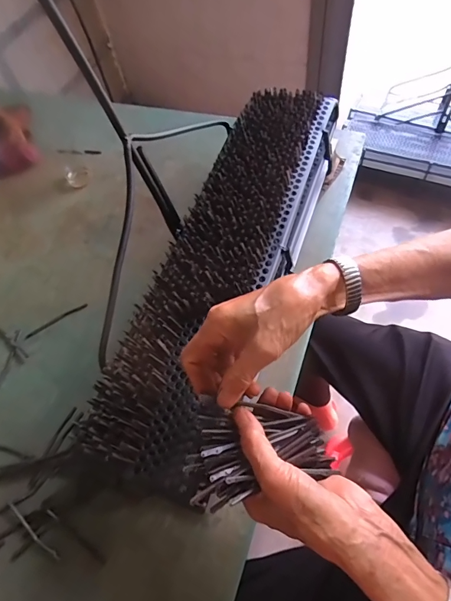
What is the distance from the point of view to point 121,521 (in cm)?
43.3

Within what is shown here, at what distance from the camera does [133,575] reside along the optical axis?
406mm

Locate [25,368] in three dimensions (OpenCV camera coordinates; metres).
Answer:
(-0.278, 0.095, 0.541)

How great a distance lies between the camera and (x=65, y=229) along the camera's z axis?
0.671 metres

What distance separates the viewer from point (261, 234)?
1.561 ft

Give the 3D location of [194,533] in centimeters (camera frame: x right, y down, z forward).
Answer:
(-3.3, 24.9, 41.6)

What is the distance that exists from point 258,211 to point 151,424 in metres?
0.282

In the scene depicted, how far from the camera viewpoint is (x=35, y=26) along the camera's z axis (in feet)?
4.076

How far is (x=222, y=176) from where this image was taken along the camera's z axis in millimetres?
540

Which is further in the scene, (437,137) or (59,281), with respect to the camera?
(437,137)

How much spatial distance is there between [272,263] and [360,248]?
1030 millimetres

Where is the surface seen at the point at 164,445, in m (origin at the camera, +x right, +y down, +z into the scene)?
(-0.059, 0.141, 0.378)

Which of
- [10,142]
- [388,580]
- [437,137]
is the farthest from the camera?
[437,137]

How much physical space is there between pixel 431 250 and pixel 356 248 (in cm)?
108.1

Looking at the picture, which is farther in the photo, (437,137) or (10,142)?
(437,137)

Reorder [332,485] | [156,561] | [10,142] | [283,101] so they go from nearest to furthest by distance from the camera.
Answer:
[332,485] < [156,561] < [283,101] < [10,142]

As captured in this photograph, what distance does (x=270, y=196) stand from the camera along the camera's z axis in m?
0.508

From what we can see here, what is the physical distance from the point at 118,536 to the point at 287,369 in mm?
275

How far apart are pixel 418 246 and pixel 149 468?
33.1 centimetres

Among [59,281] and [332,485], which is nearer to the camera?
[332,485]

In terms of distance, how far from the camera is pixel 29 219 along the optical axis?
0.702 m

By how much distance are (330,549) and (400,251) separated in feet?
0.823

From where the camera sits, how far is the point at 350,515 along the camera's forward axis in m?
0.272
